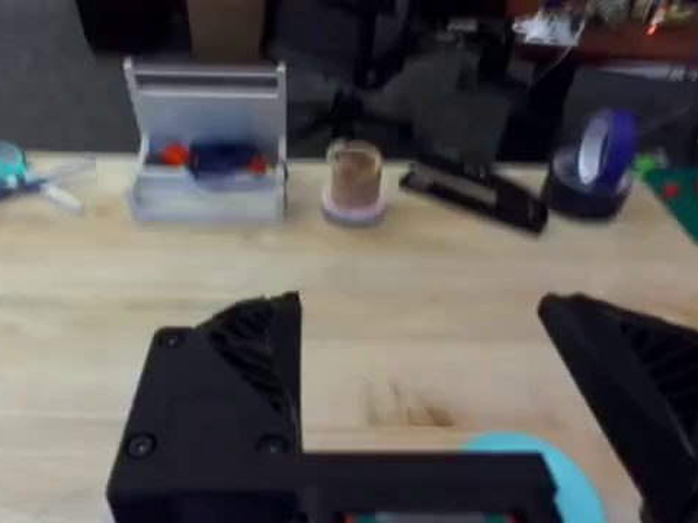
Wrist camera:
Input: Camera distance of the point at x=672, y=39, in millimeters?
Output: 1455
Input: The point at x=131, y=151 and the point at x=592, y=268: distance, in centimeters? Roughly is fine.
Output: 216
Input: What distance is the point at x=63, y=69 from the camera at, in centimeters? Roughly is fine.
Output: 287
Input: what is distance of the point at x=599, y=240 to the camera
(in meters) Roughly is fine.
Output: 0.65
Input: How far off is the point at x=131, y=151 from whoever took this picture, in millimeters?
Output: 2303
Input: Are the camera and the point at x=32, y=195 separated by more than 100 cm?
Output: No.
